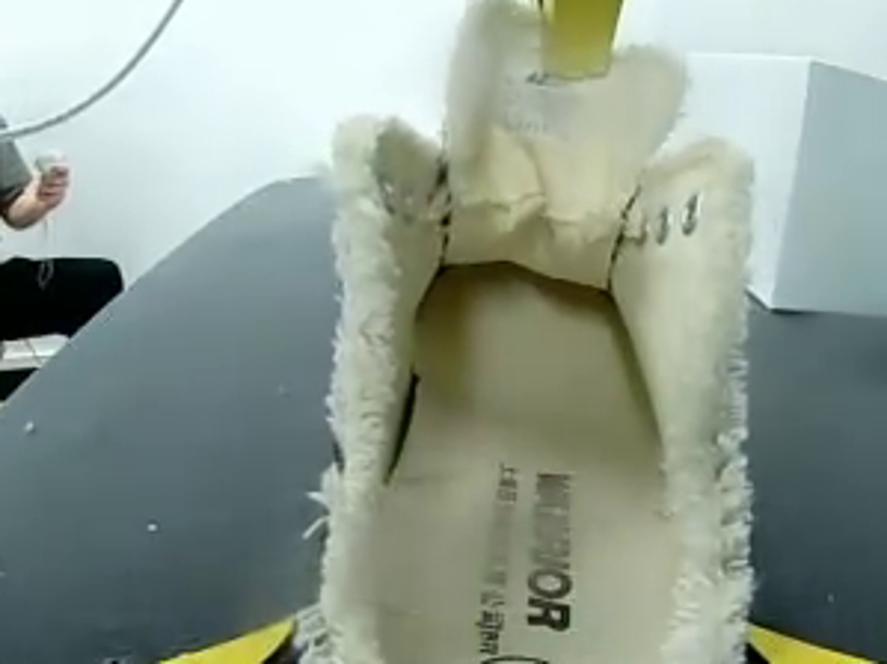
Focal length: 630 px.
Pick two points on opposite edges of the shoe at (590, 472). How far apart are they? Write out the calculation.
Actual size ≈ 6.4 cm
Edge pixels: (338, 456), (747, 483)
Size in the image = sqrt((747 - 338)^2 + (483 - 456)^2) = 410 px
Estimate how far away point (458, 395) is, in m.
0.158
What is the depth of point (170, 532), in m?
0.156
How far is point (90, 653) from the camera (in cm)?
11.6
